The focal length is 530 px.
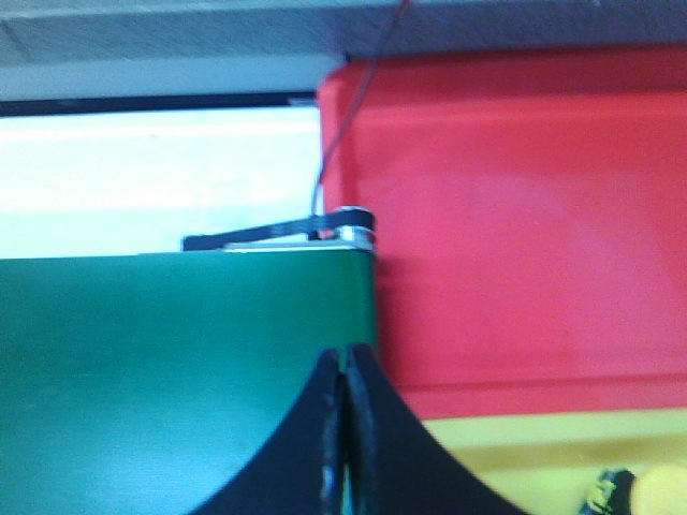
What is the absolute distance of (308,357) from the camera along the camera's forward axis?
0.25 metres

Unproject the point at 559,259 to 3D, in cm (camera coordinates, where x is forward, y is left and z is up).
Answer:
(34.8, -14.4, -0.9)

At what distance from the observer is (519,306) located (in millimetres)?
333

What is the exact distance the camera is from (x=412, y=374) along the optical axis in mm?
315

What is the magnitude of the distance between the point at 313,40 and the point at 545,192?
0.19 m

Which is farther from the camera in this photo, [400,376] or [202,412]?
[400,376]

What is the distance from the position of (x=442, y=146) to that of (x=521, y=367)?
17.0 cm

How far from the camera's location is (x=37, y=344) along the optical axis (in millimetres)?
261

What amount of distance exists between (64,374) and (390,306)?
18.5 centimetres

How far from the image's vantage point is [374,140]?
1.310 feet

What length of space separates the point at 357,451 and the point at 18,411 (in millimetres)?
227

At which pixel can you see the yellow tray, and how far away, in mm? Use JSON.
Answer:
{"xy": [537, 439], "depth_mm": 268}

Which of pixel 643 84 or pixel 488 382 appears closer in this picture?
pixel 488 382

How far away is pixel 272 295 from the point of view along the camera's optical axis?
26.8cm

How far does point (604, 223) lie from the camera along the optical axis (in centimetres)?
35.9

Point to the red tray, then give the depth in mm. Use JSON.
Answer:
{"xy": [514, 215], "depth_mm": 365}

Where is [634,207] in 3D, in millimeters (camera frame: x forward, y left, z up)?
(364, -201, 26)

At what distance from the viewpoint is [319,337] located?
0.26m

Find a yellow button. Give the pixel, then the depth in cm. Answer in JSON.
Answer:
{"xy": [656, 488], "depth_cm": 21.8}

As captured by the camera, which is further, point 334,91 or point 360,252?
point 334,91
